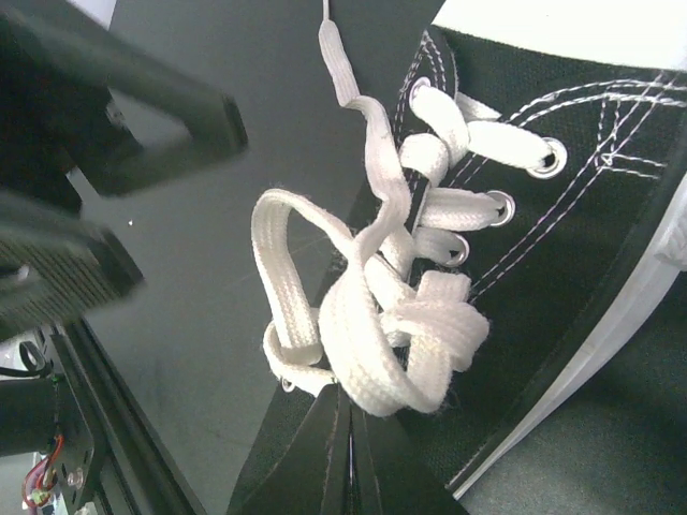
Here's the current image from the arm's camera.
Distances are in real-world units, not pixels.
The estimated distance from pixel (35, 323) to pixel (641, 176) is 13.6 centimetres.
The direct distance between pixel (412, 221) and pixel (634, 254) works out to 4.9 centimetres.
The camera's distance to pixel (412, 221) comes out to 10.4 centimetres.
